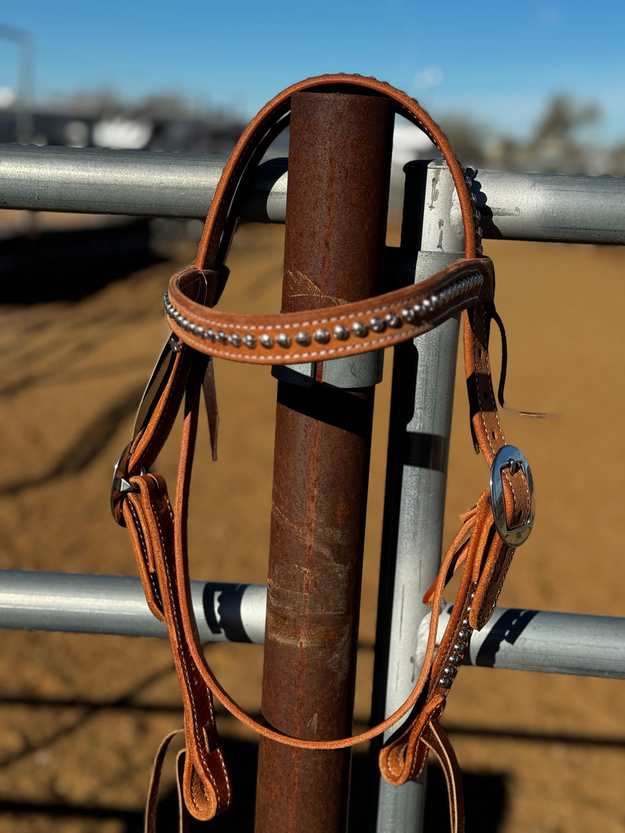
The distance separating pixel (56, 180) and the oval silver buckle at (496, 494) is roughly 36 centimeters.
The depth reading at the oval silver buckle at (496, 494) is 76 centimeters.
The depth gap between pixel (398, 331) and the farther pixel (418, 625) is 16 centimeters.
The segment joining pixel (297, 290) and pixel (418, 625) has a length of 25 centimeters.
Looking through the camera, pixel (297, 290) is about 78 centimeters away.
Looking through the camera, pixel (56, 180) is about 85 centimeters away.
